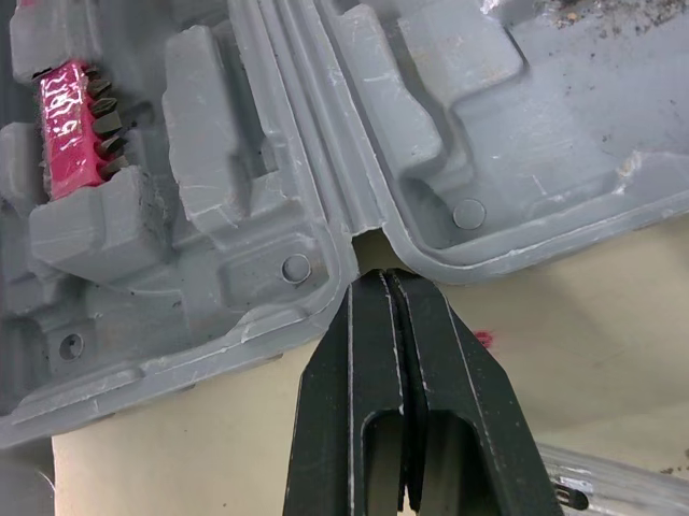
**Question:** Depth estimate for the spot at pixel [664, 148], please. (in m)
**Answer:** 0.10 m.

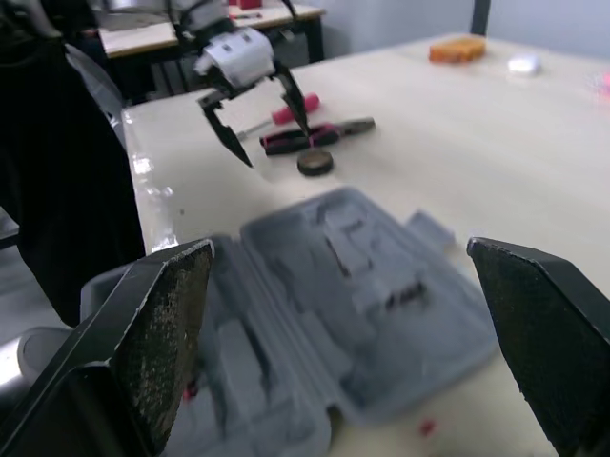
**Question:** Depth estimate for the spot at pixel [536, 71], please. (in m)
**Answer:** 0.61 m.

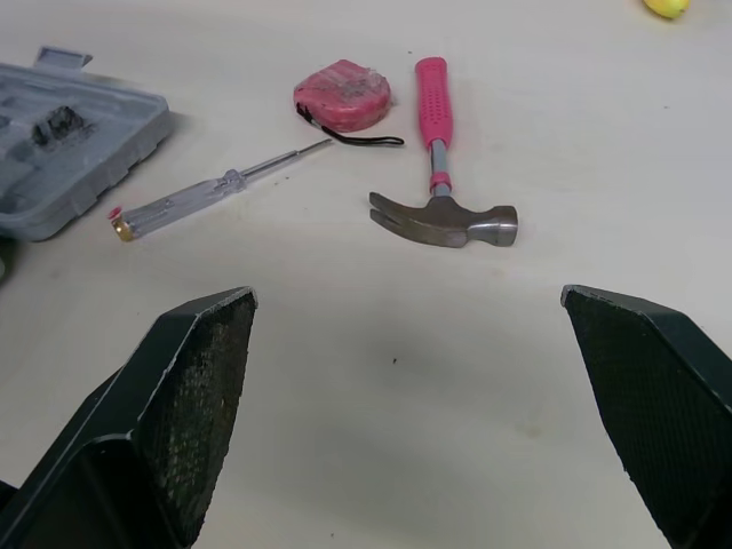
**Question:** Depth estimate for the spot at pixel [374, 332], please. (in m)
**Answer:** 0.19 m.

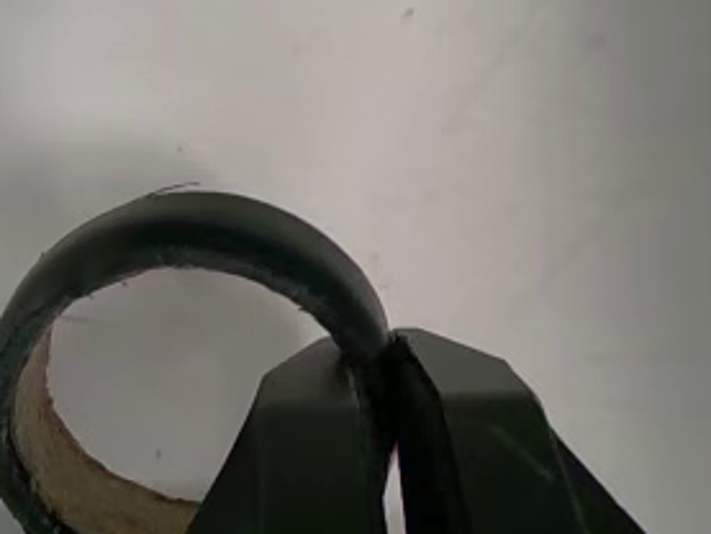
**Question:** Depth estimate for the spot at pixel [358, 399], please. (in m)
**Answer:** 0.08 m.

